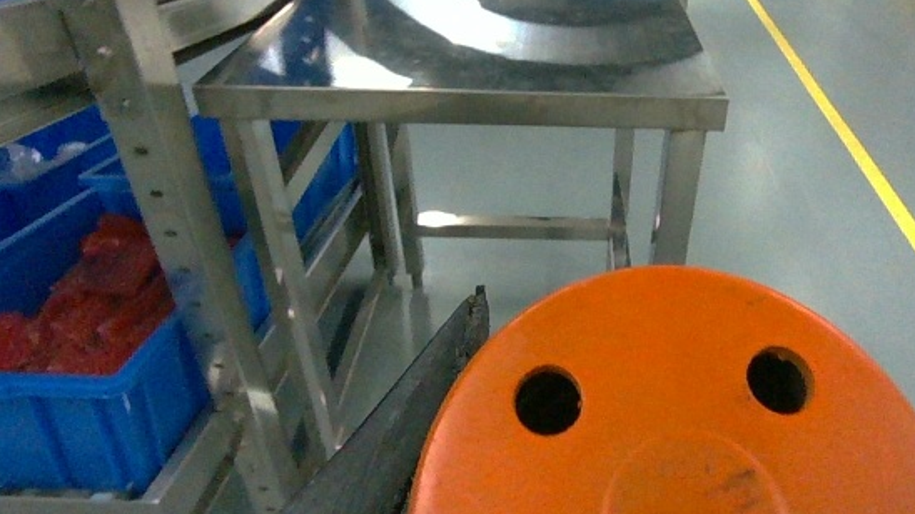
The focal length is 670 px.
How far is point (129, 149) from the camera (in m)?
0.636
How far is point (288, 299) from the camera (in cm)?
84.2
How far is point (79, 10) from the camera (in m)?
0.562
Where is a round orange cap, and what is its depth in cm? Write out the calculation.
Location: (665, 468)
Edges: (441, 409), (912, 409)
Size in the image = 912 − 441 = 471 px
Actual size ≈ 4.9 cm
Distance from the camera = focal length × actual size / size in the image = 670 × 4.9 / 471 = 7.0 cm
